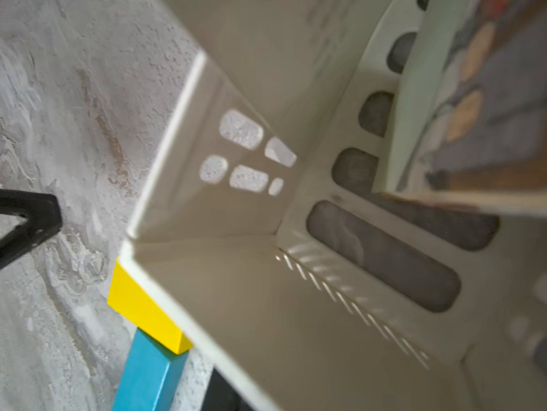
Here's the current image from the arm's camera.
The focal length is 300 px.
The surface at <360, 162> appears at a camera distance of 134 mm.
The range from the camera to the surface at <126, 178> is 198 mm.
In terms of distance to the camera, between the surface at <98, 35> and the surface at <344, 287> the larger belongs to the surface at <98, 35>.
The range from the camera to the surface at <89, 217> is 213 mm.
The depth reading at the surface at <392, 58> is 130 mm.
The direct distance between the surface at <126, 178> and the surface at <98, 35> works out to 123 mm.
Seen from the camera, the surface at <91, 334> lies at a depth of 203 mm.
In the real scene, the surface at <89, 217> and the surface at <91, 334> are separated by 79 mm, point to point.
